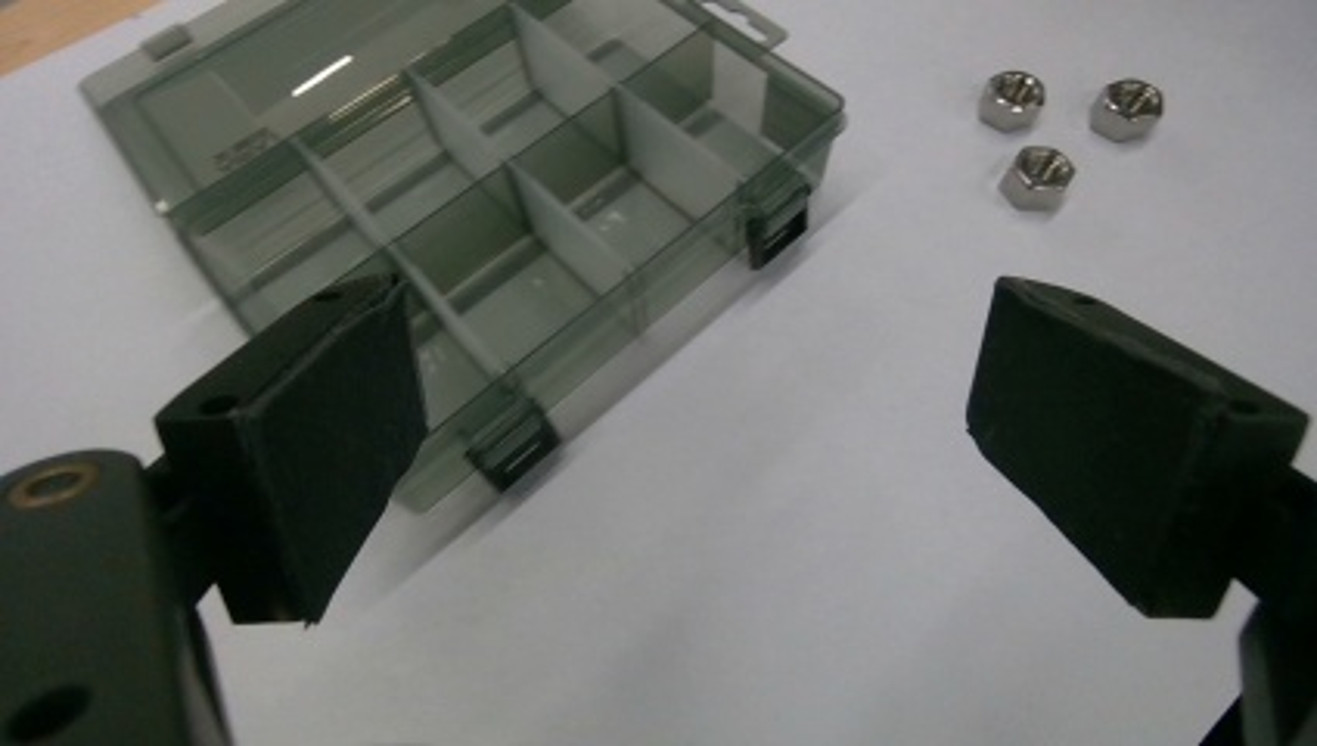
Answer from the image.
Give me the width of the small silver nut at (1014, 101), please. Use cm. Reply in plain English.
2.3cm or so.
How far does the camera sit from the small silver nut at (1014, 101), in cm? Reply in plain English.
Its depth is about 26.5cm.
